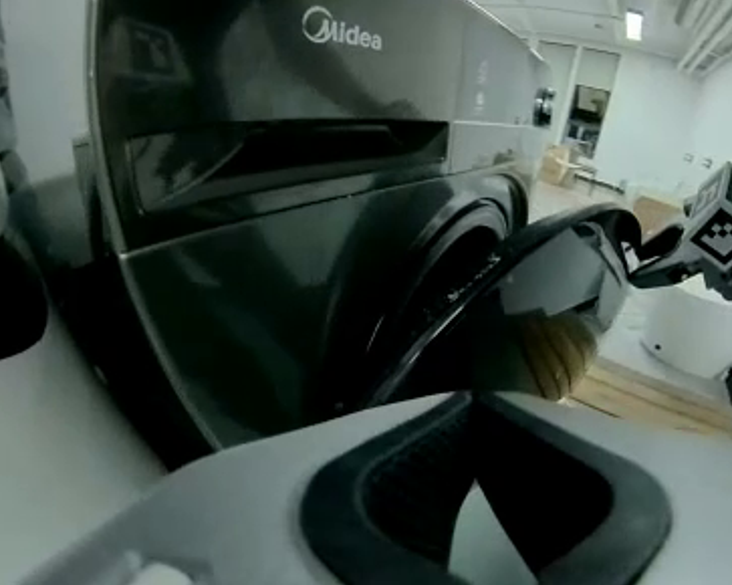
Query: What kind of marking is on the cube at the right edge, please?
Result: A black and white square code pattern
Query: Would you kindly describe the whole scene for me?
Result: A glossy, dark front-loading washing machine fills much of the view, and its round door is swung open. A pale gripper part with a black-rimmed opening is in the foreground, and a gripper with a patterned cube is at the right edge. Behind them is a bright room with white walls, a ceiling light and some boxes.
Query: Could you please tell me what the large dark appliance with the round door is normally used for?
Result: Washing clothes
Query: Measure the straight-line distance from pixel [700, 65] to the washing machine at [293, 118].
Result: 564.3 centimeters
